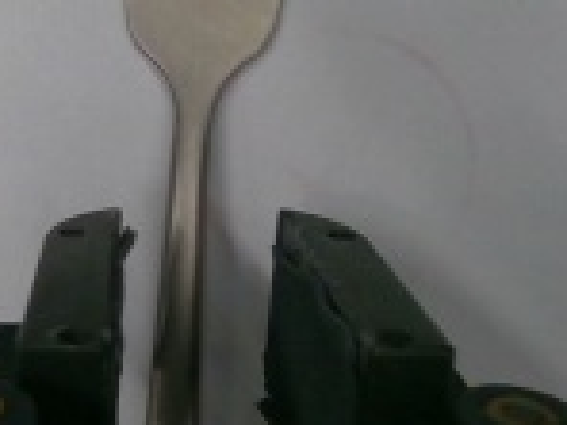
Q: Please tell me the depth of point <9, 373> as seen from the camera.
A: About 7.5 cm.
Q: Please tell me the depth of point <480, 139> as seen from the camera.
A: About 12.5 cm.
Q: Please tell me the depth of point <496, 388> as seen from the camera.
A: About 7.6 cm.
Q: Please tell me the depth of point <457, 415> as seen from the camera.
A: About 7.2 cm.
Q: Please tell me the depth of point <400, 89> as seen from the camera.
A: About 12.5 cm.
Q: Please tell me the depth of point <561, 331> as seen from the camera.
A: About 12.4 cm.
